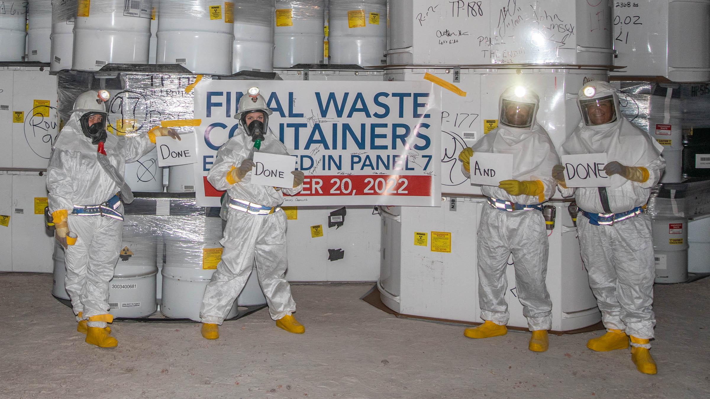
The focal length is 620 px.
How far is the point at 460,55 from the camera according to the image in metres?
4.64

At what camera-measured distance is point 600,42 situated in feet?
14.9

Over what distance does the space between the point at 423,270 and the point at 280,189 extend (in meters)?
1.32

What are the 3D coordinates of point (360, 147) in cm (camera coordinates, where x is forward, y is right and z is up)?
(486, 5, 41)

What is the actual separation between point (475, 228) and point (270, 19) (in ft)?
8.29

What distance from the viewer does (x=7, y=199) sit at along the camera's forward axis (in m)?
6.02

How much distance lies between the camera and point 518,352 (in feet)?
14.1

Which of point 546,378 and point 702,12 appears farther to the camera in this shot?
point 702,12

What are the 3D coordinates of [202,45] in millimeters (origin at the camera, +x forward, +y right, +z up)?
(4820, -1195, 1207)

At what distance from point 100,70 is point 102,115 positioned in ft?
1.77

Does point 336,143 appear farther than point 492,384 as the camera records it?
Yes

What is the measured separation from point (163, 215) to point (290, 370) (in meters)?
1.62

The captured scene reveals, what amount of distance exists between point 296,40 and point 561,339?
365 cm

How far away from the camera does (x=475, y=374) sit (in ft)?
13.0

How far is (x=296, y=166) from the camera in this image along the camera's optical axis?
189 inches

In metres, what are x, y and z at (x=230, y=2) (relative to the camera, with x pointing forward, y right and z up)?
(4.90, -0.99, 1.57)

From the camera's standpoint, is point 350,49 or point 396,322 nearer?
point 396,322

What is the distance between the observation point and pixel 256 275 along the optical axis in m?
5.09

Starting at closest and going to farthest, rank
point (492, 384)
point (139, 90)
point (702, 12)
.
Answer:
point (492, 384), point (139, 90), point (702, 12)

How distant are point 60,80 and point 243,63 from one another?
145 cm

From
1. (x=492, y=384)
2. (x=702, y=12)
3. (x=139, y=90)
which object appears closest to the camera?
(x=492, y=384)

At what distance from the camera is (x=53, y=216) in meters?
4.06

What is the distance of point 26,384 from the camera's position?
369 cm
